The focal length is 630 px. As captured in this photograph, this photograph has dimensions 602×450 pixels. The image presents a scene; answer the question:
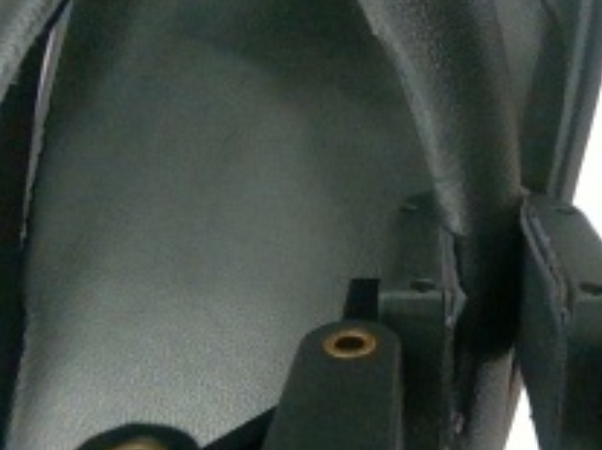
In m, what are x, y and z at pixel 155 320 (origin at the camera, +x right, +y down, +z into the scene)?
(-0.032, 0.022, 0.155)

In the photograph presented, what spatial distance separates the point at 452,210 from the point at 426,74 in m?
0.020

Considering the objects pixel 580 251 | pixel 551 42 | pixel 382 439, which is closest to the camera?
pixel 382 439

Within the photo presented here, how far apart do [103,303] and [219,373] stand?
0.034 metres

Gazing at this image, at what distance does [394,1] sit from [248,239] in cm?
7.9

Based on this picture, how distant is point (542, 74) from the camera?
0.137 meters

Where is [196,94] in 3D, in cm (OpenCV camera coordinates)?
(-2.4, -3.1, 15.6)

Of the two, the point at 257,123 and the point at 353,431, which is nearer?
the point at 353,431

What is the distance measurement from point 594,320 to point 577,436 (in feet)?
0.050

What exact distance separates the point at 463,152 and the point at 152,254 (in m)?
0.091

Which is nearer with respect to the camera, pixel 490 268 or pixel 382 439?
pixel 382 439

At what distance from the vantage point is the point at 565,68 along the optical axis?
13.7 centimetres

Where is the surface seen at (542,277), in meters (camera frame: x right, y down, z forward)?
(0.032, 0.007, 0.080)

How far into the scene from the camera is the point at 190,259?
0.507ft

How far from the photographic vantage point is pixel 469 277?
9.2 centimetres

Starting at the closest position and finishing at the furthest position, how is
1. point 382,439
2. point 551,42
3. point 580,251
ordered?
point 382,439, point 580,251, point 551,42

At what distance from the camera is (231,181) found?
6.06 inches

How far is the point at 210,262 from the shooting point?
6.03 inches

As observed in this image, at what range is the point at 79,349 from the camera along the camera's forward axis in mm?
160

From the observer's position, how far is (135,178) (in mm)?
159

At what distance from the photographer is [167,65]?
0.157 m
